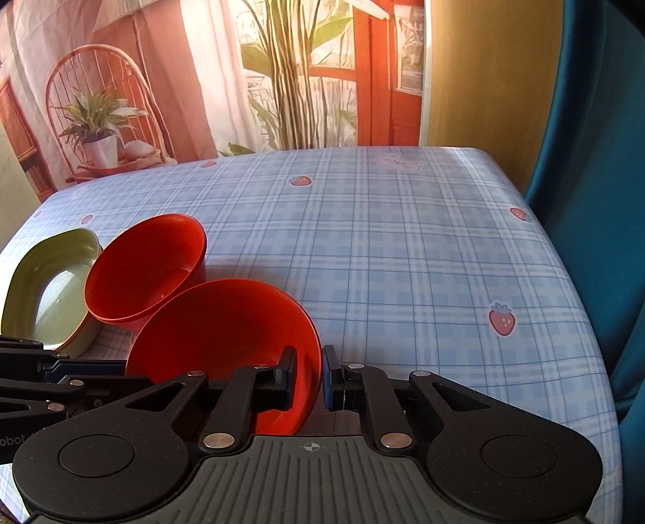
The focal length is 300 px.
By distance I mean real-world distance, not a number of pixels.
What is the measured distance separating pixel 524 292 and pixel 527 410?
10.8 centimetres

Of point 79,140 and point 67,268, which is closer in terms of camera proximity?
point 67,268

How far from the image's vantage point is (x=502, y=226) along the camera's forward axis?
0.903 feet

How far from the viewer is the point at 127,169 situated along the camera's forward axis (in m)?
0.600

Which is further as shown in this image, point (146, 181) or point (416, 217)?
point (146, 181)

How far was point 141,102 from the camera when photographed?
1.540 ft

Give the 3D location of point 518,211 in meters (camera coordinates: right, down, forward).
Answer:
(0.245, -0.084, 0.290)

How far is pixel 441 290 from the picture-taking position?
231 mm

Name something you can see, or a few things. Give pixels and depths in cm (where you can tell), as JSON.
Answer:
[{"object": "red bowl", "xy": [229, 330], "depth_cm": 17.9}, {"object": "teal curtain", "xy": [596, 201]}, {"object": "table", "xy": [403, 250], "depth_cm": 26.6}]

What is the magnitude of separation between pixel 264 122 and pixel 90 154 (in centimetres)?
49.8

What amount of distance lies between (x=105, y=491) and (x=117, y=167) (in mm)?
788

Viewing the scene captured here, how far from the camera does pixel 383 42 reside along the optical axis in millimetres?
338

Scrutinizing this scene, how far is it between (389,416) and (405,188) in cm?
31.7

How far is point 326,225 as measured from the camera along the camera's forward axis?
0.300 metres

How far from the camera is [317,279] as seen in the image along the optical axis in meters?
0.253

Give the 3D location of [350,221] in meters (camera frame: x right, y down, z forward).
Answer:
(0.039, -0.061, 0.300)

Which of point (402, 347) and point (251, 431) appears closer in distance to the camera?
point (251, 431)

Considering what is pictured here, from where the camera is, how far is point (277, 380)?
0.092 metres
